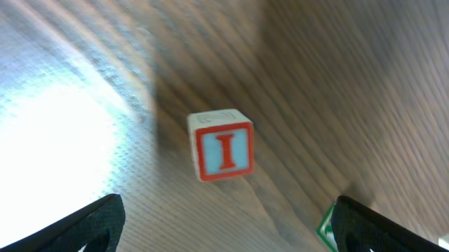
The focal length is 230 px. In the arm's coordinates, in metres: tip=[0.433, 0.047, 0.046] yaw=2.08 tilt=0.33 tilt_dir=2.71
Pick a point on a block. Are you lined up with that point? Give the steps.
Block: at (220, 128)
Going straight down, the gripper lands at: (211, 178)
Gap right in the image ≈ 0.005 m
Gap up in the image ≈ 0.027 m
Image right, in the arm's axes = (cos(yaw), sin(yaw)) = (cos(2.08), sin(2.08)) = (-0.487, 0.873)
Image up, in the arm's axes = (-sin(yaw), cos(yaw)) = (-0.873, -0.487)
Move = gap right · image right + gap up · image up = 0.005 · (-0.487, 0.873) + 0.027 · (-0.873, -0.487) = (-0.026, -0.009) m
Target = tip + move = (0.433, 0.047) + (-0.026, -0.009) = (0.407, 0.038) m
Length of the move = √((-0.026)² + (-0.009)²) = 0.028 m
Lined up (within 0.02 m)? 0.028 ≥ 0.02, so no
